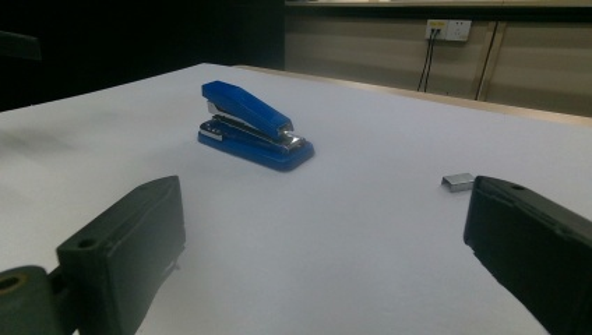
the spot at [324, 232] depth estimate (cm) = 20.7
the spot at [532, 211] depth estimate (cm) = 6.4
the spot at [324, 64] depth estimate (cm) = 158.9
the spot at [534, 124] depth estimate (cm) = 33.9
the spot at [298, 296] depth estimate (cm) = 16.6
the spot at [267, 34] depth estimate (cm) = 125.3
